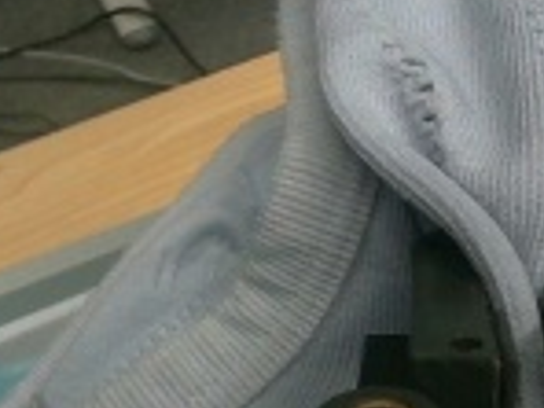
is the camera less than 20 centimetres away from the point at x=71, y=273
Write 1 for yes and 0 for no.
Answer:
0
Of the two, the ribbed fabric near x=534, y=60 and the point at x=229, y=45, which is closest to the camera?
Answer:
The ribbed fabric near x=534, y=60 is nearer.
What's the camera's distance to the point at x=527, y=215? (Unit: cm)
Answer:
9.5 centimetres or so.
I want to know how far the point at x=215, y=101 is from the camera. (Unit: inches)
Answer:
Approximately 18.2 inches.
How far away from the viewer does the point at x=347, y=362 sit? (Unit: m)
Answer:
Around 0.107 metres.
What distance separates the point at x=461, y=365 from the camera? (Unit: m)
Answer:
That's 0.076 metres.
